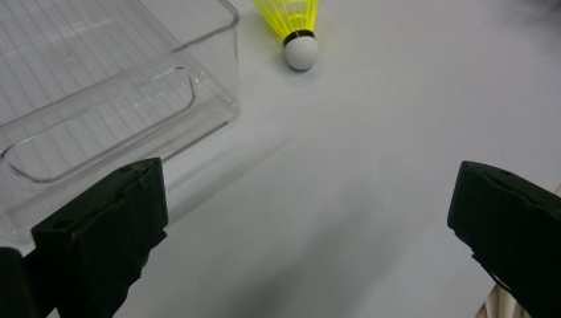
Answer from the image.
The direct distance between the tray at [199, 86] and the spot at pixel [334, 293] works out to 17cm.
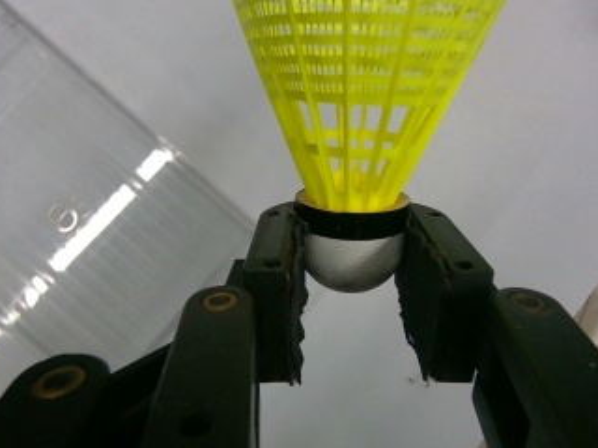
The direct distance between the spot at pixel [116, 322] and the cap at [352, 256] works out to 23cm.
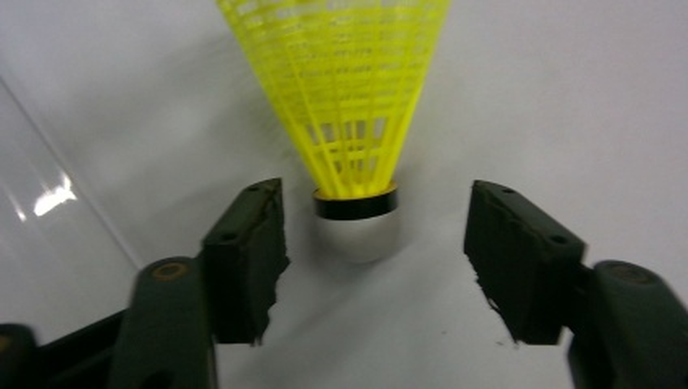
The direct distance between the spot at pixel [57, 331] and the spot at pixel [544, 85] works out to 19cm.
